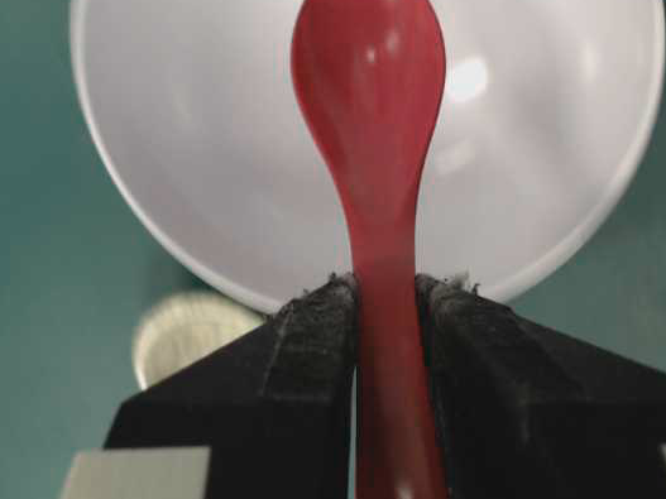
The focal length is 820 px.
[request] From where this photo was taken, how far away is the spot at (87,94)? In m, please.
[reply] 0.227 metres
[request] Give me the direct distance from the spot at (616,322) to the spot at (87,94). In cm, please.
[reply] 19.9 centimetres
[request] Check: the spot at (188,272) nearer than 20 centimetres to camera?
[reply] no
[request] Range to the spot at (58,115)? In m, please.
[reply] 0.305 metres
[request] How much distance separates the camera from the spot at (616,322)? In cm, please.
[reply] 30.1 centimetres
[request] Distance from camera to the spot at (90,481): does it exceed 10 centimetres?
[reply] no
